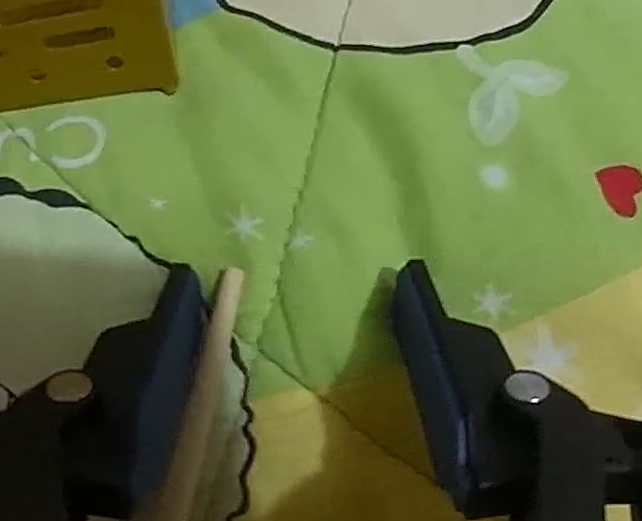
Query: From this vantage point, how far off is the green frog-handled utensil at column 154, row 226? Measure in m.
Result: green frog-handled utensil not found
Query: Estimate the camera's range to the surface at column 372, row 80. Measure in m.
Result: 0.151 meters
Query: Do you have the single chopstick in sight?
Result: yes
